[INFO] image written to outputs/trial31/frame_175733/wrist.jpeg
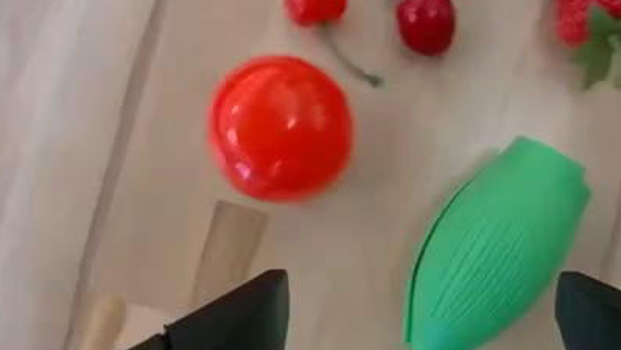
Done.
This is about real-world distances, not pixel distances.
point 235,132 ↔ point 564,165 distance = 11.4 cm
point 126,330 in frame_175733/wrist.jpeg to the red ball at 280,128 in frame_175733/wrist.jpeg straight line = 11.5 cm
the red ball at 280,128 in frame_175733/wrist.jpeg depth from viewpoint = 17.8 cm
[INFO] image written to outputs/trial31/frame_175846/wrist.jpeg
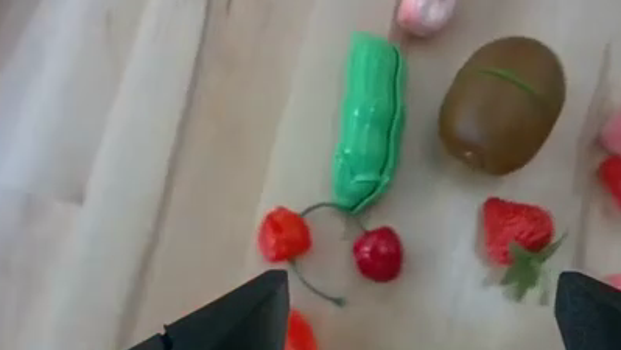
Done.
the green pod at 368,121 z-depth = 23.6 cm
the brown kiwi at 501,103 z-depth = 21.4 cm
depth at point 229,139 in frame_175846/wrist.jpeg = 26.8 cm
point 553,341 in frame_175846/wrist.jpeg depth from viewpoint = 22.6 cm
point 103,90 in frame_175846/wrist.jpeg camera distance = 28.1 cm
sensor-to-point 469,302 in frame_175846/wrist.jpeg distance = 23.5 cm
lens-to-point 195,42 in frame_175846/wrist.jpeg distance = 28.2 cm
